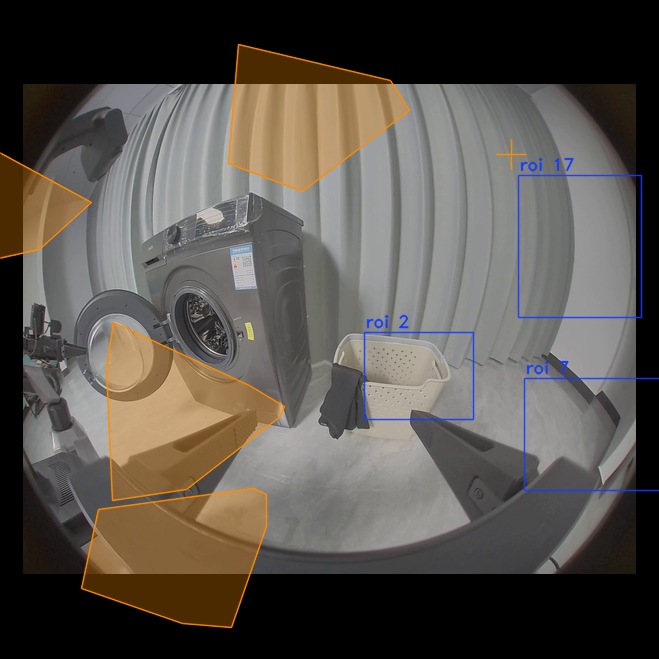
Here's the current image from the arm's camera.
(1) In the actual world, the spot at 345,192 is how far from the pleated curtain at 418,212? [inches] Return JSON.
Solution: {"value_in": 14.8}
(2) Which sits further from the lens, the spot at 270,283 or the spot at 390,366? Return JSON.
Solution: {"value": "spot at 390,366"}
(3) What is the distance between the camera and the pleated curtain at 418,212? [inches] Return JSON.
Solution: {"value_in": 26.1}
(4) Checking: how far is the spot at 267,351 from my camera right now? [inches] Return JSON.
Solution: {"value_in": 18.6}
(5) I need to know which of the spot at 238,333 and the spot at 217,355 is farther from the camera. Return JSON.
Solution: {"value": "spot at 217,355"}
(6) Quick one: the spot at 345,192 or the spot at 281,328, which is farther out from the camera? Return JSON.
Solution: {"value": "spot at 345,192"}
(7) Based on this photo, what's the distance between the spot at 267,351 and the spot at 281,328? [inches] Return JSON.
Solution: {"value_in": 3.6}
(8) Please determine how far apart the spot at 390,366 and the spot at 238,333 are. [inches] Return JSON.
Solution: {"value_in": 24.6}
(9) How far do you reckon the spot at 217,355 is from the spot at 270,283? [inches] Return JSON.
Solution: {"value_in": 17.0}
